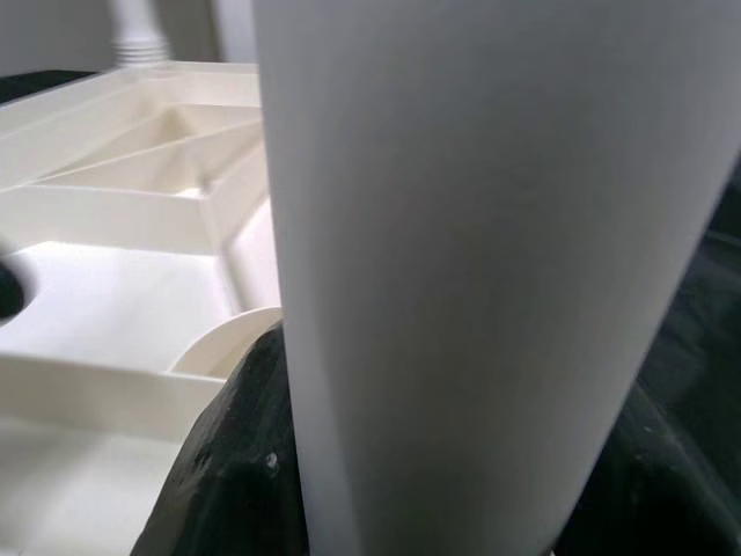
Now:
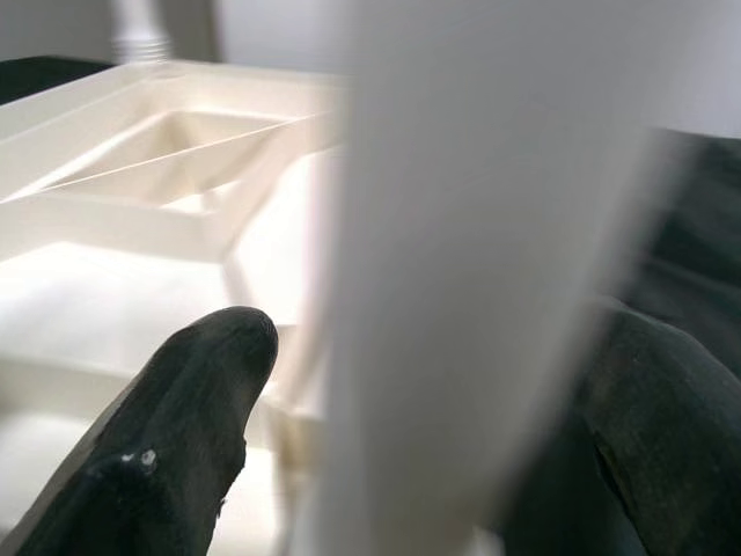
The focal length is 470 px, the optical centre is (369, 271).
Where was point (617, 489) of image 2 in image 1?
on the gripper
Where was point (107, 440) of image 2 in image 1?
on the gripper
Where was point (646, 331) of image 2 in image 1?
on the gripper
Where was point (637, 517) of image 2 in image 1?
on the gripper
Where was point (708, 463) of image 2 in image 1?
on the gripper
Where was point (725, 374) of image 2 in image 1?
on the gripper
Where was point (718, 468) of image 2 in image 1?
on the gripper
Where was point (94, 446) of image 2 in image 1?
on the gripper
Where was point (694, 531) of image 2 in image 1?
on the gripper
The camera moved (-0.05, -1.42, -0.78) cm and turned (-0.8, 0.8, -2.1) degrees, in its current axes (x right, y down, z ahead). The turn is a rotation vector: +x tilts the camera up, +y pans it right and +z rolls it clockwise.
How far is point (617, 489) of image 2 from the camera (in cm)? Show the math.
Same point in image 1: it moves with the camera, so can't triangulate
Depth by eye: about 7.3 cm
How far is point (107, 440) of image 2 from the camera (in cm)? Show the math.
Same point in image 1: it moves with the camera, so can't triangulate
Depth by eye: about 5.8 cm
